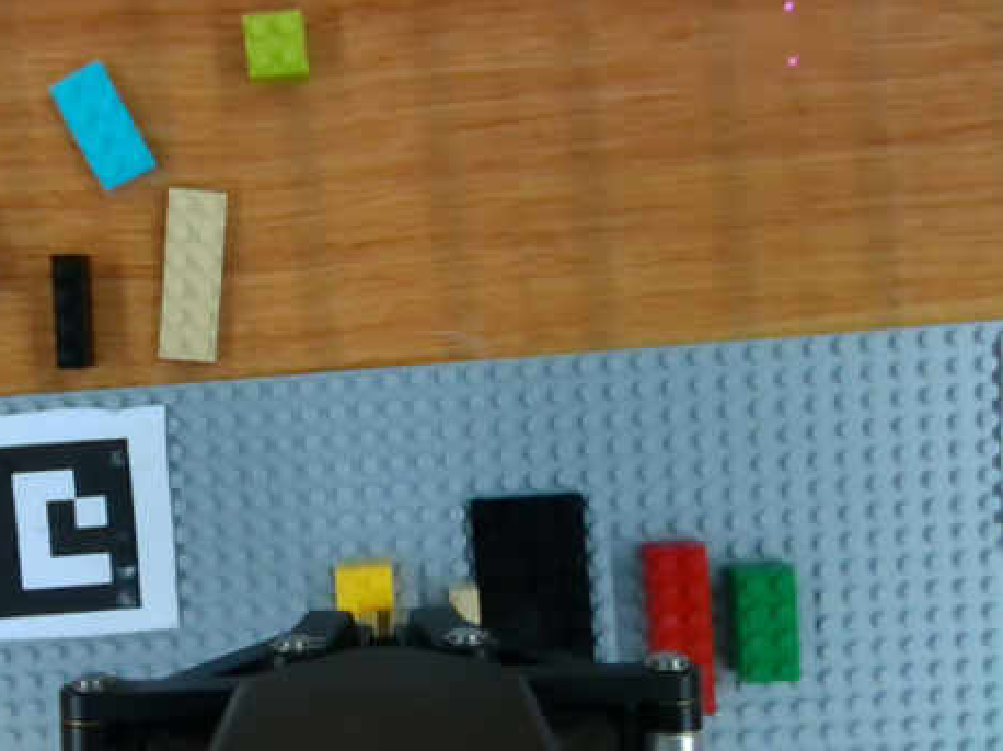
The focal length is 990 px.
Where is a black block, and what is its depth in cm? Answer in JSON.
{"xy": [526, 528], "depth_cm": 28.2}
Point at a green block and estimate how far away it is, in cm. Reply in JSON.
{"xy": [761, 583], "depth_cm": 27.5}
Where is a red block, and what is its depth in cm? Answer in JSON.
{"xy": [673, 561], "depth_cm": 27.6}
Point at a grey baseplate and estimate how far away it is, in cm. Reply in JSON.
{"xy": [800, 452], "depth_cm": 28.5}
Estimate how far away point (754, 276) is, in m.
0.282
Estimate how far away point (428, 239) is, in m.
0.283
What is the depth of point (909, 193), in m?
0.280
